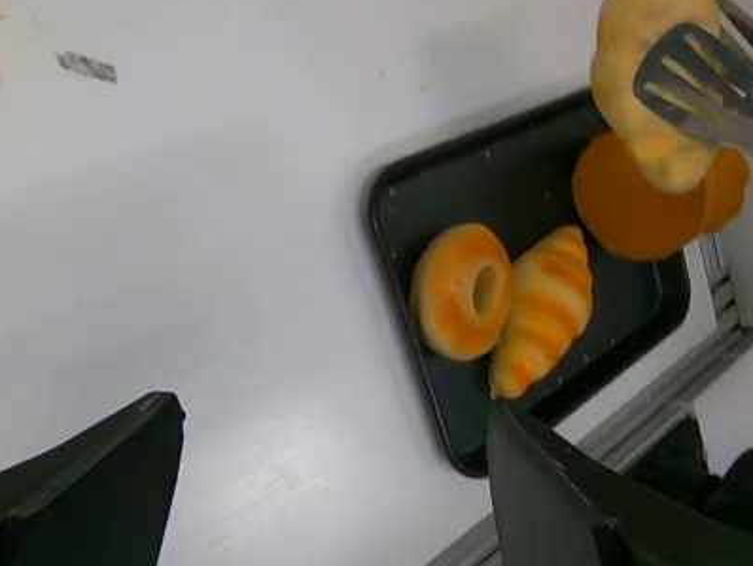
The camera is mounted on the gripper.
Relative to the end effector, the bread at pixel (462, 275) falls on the right.
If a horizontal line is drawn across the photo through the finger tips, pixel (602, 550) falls below it.
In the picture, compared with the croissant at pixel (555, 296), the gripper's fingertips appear lower.
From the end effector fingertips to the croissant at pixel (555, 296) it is 17.6 in.
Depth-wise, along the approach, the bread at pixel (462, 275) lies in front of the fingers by 10.7 in.
